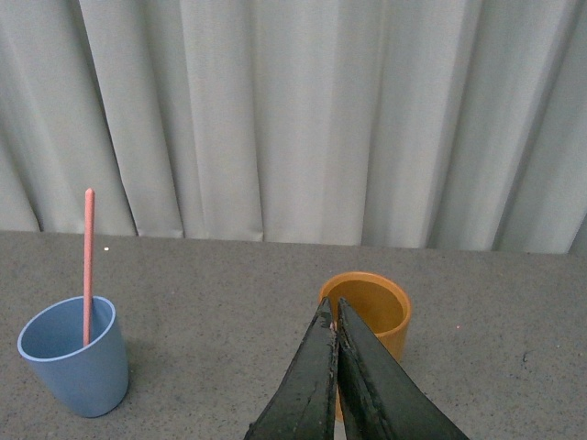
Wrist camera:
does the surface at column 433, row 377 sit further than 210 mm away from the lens Yes.
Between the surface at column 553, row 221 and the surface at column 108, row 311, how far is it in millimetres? 663 mm.
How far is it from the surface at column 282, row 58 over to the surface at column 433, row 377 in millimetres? 444 mm.
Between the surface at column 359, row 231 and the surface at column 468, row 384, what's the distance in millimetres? 294 mm.
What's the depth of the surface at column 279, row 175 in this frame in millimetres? 590 mm.
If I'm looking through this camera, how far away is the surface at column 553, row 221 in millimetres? 599 mm.
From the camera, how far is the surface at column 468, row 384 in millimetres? 393 mm.
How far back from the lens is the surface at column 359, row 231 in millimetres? 626 mm.
